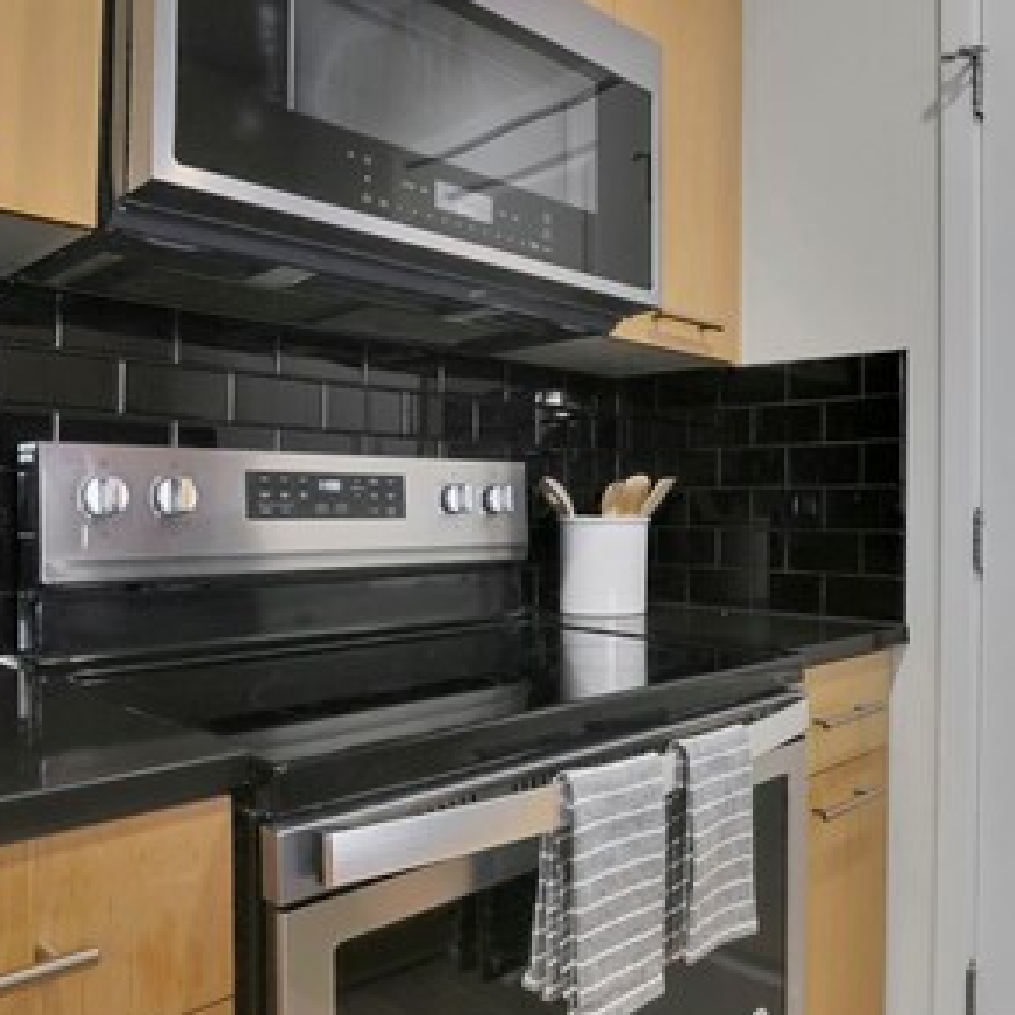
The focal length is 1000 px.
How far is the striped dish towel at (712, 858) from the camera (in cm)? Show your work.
Opposite edges: (716, 728), (716, 950)
True size ≈ 26.3 cm
Size in pixels = 950 - 728 = 222 px
Distance from the camera = focal length · true size / size in pixels = 1000 · 26.3 / 222 = 118.5 cm
